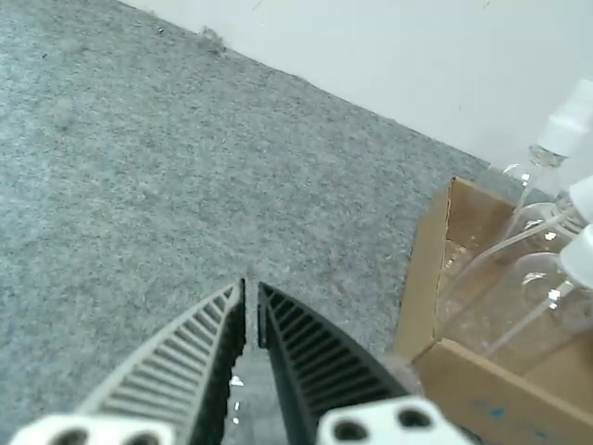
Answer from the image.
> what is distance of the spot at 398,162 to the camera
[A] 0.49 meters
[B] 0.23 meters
A
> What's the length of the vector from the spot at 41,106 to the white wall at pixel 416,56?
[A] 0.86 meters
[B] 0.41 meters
B
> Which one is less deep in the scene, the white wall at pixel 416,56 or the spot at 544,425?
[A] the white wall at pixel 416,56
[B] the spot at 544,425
B
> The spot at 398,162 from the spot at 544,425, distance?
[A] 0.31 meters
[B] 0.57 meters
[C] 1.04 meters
A
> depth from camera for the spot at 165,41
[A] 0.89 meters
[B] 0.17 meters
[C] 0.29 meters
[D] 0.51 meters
D
